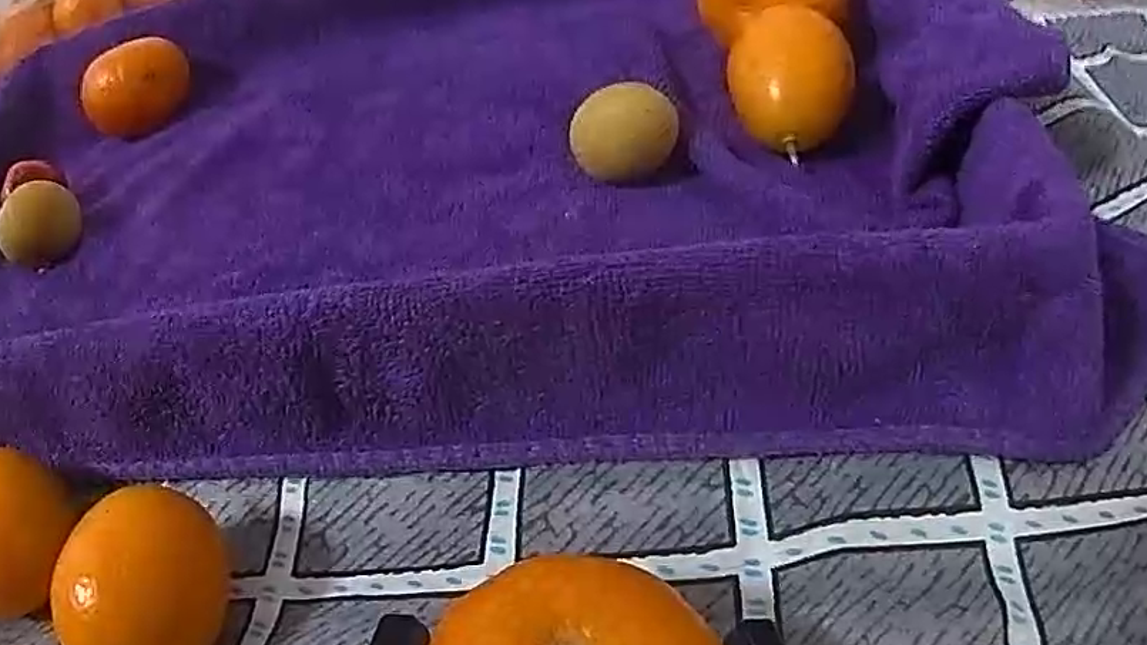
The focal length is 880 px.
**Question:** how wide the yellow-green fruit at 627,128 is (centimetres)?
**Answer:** 2.5 cm

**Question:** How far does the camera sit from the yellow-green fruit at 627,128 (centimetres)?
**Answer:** 19.1 cm

